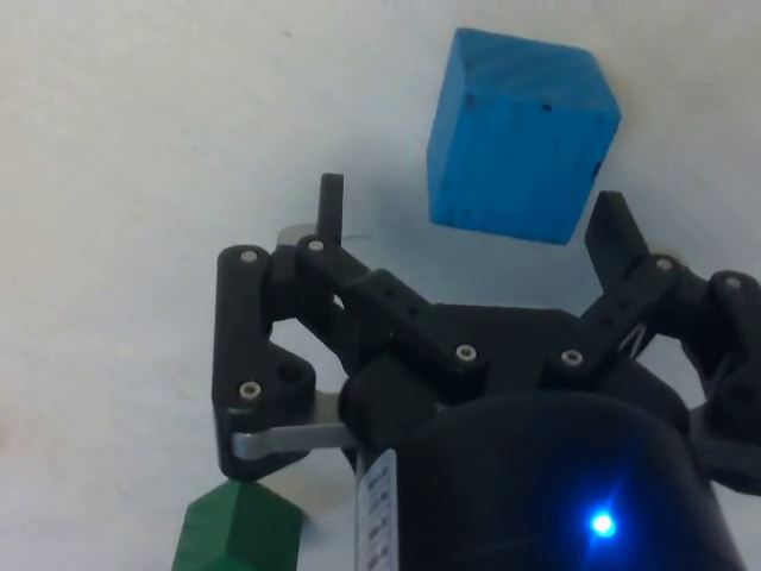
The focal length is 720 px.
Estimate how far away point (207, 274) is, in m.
0.321
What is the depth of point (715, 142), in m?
0.277
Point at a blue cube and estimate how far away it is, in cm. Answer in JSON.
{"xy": [520, 133], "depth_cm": 22.0}
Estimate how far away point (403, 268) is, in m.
0.316
